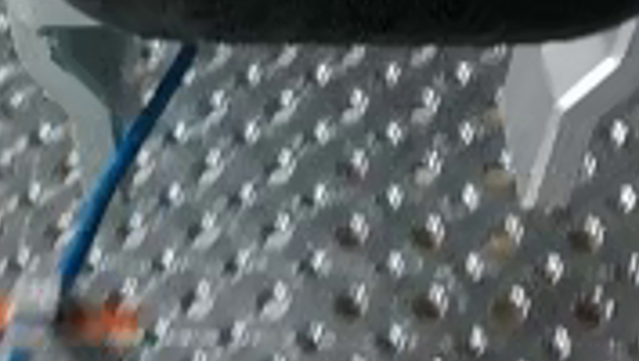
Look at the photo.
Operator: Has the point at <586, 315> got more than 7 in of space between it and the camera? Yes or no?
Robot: yes
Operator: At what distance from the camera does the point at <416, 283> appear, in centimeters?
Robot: 28.7 cm
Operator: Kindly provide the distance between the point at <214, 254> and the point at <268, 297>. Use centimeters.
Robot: 1.9 cm
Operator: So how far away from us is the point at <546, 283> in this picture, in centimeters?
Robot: 28.5 cm
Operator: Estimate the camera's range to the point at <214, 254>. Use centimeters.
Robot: 29.4 cm
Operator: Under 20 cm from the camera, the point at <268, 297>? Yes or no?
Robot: no
